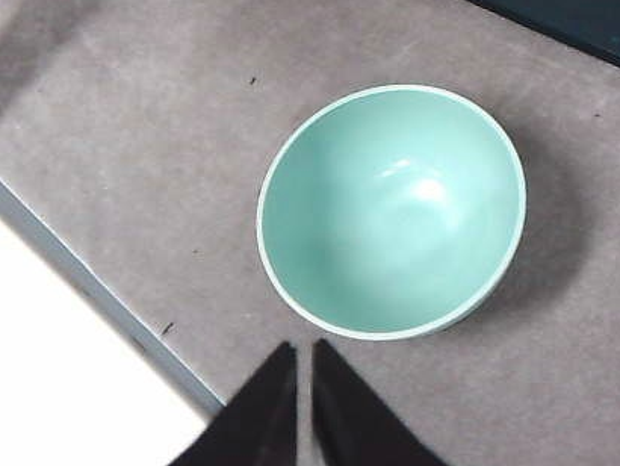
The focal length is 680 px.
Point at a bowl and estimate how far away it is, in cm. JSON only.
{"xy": [390, 215], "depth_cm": 35.0}
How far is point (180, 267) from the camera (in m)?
0.388
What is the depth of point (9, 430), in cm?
38.6
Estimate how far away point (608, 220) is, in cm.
31.5
